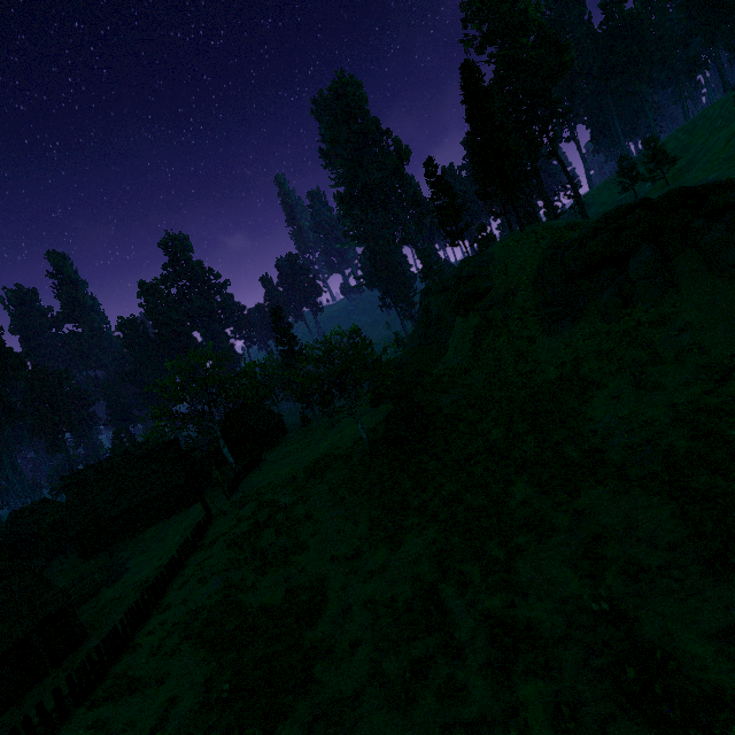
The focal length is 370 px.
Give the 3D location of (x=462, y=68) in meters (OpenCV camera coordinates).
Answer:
(8.88, -28.03, 34.44)

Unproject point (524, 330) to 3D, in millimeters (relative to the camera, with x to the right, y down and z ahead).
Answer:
(12277, -2923, 28781)

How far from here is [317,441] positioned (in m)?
50.4

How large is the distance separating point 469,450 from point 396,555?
24.3 feet

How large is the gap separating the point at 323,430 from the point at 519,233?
119ft

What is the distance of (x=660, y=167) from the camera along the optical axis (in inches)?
2147

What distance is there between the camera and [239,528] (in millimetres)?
28656

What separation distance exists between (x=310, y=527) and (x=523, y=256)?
90.8 ft

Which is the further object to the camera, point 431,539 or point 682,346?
point 682,346

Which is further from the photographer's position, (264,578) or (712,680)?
(264,578)

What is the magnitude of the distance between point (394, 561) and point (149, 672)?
11.7 meters

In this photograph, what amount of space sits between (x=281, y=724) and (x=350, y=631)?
11.8ft

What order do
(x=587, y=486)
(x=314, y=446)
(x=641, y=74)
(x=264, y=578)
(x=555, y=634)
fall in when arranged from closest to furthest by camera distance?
(x=555, y=634), (x=587, y=486), (x=264, y=578), (x=314, y=446), (x=641, y=74)

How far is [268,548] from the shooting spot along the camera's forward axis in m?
23.3

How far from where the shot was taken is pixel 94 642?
2470 centimetres

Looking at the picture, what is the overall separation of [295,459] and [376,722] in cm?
3248

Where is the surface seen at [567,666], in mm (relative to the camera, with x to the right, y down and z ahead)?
(5172, 7721, 9484)

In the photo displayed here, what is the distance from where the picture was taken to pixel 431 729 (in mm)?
9664

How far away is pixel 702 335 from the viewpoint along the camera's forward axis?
17.7 m

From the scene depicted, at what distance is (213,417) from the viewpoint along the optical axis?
4284 centimetres

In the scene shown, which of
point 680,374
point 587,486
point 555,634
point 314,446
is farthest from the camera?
point 314,446

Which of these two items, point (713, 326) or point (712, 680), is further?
point (713, 326)

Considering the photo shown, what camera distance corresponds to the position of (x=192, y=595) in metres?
21.8
